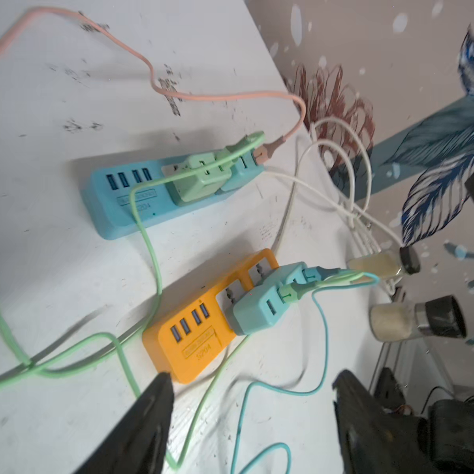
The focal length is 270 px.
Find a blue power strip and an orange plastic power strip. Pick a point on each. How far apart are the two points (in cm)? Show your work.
Blue power strip: at (111, 181), depth ≈ 21.3 cm
Orange plastic power strip: at (185, 339), depth ≈ 21.6 cm
Offset across the image ≈ 13.3 cm
Depth offset = 21.6 − 21.3 = 0.3 cm
Total distance = √(offset across the image² + depth offset²) = √(13.3² + 0.3²) = 13.3 cm
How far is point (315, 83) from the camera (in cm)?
56.5
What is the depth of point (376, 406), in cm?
7.5
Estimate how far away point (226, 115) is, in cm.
38.0
